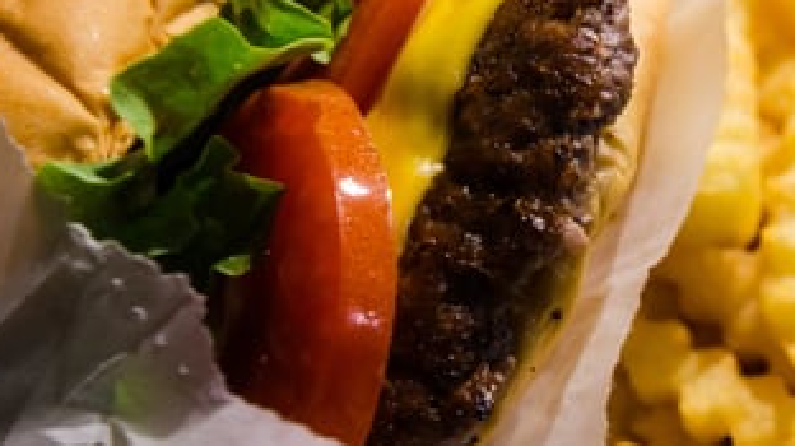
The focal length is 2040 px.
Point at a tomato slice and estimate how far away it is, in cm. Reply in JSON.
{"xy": [314, 263], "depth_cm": 28.1}
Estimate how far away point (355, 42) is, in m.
0.31
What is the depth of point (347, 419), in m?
0.28
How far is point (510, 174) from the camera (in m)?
0.29
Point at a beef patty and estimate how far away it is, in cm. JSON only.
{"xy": [508, 164], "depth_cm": 28.8}
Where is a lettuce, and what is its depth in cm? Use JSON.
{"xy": [212, 77], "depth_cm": 28.9}
